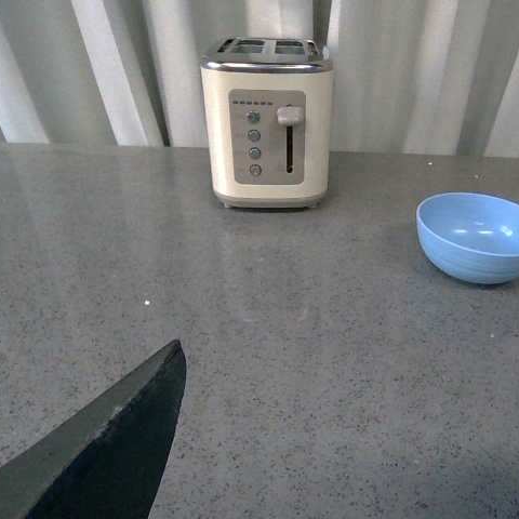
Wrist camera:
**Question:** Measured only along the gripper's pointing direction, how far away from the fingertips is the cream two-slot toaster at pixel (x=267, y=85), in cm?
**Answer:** ~42.0 cm

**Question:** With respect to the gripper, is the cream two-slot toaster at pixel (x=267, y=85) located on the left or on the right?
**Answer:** left

